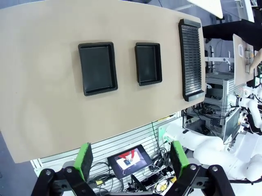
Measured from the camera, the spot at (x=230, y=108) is 1581 mm away.
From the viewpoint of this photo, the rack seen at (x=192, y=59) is 817 mm away.
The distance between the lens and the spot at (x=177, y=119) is 1064 mm.
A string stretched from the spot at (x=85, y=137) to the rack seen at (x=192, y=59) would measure 726 mm.
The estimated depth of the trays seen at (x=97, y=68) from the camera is 556 mm.
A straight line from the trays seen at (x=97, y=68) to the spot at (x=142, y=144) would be 597 mm long.
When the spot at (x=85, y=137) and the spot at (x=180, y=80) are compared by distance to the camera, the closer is the spot at (x=85, y=137).
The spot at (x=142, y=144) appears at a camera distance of 939 mm.
